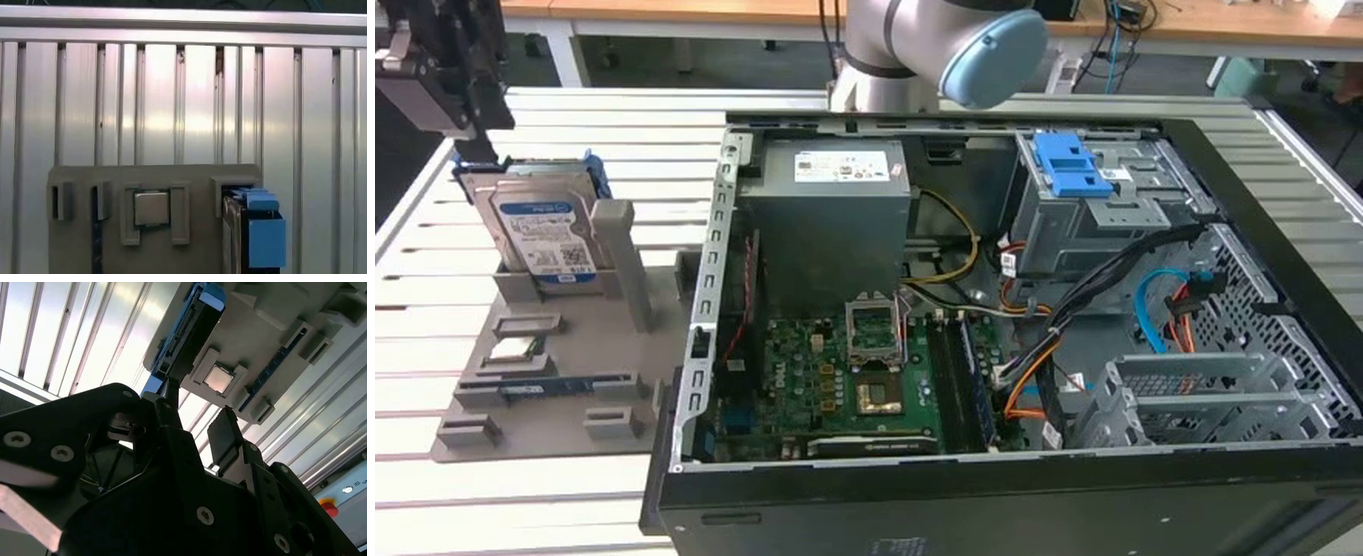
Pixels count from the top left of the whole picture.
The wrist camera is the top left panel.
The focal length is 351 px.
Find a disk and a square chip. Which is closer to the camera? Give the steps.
Disk: pixel (264, 241), depth ≈ 19.0 cm
Square chip: pixel (152, 207), depth ≈ 33.1 cm
Comparison: 19.0 < 33.1
Answer: disk
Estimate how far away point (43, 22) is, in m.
0.352
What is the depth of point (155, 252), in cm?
33.8
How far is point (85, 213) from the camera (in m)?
0.337
